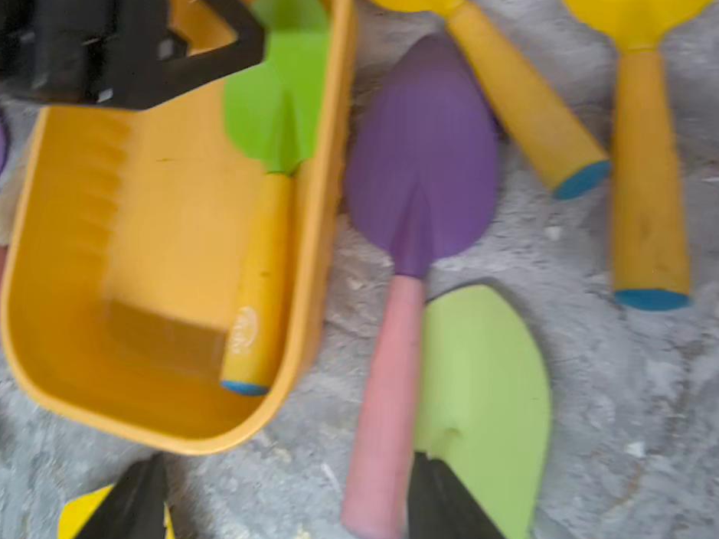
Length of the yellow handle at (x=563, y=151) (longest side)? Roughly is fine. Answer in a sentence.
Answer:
Lengthwise, the yellow handle at (x=563, y=151) comes in at around 0.11 meters.
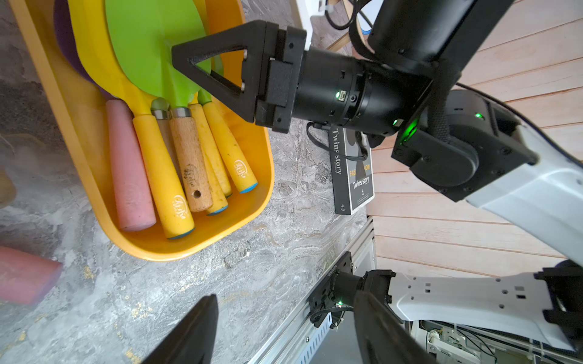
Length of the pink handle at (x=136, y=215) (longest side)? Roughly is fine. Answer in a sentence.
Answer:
Lengthwise, the pink handle at (x=136, y=215) comes in at around 0.10 meters.
